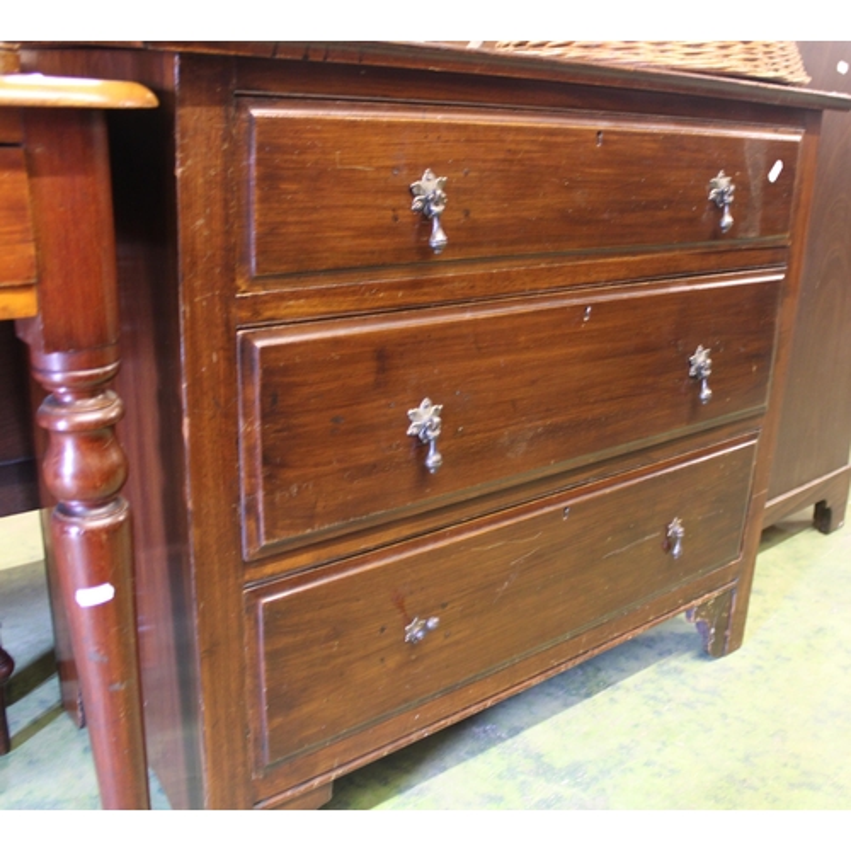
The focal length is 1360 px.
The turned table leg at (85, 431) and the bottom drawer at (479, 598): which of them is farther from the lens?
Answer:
bottom drawer
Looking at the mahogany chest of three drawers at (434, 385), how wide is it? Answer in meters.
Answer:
0.99
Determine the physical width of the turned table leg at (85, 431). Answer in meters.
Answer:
0.06
